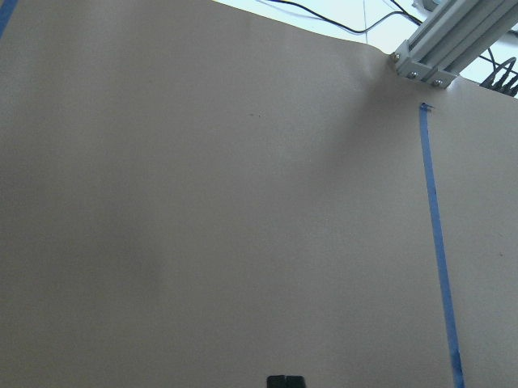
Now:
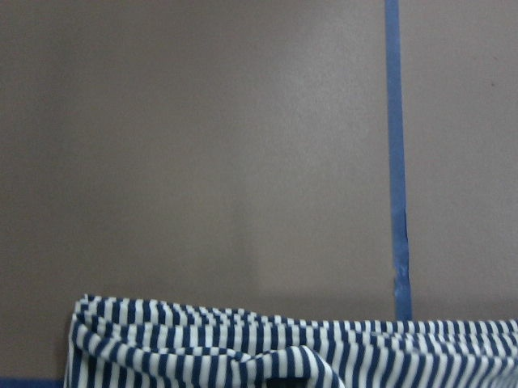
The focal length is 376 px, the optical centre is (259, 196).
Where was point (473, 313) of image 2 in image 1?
out of view
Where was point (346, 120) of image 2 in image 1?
[414, 284]
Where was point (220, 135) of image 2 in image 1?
[338, 300]
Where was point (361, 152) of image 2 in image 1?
[426, 308]
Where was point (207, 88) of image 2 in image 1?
[327, 265]
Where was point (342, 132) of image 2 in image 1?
[413, 293]
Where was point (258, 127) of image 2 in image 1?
[361, 292]
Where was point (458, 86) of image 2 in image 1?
[480, 256]
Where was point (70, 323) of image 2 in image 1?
out of view
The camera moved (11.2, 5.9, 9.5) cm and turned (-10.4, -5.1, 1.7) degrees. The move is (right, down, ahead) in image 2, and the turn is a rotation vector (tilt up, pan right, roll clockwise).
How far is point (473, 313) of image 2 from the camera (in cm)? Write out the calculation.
Match in image 1: out of view, so can't triangulate
Estimated depth ≈ 21.2 cm
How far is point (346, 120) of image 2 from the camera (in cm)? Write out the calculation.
Match in image 1: (414, 284)
Lens distortion: small
Without the rotation = (414, 284) rotated by (10.4, 5.1, -1.7) degrees = (452, 211)
Parallax in x = 452 − 346 = 106 px
Pixels from centre = 452 − 259 = 193 px
Depth = (focal length × move right − pixels from centre × move ahead) / parallax = (376 × 11.2 − 193 × 9.5) / 106 = (4211.2 − 1833.5) / 106 = 2377.7 / 106 = 22.4 cm
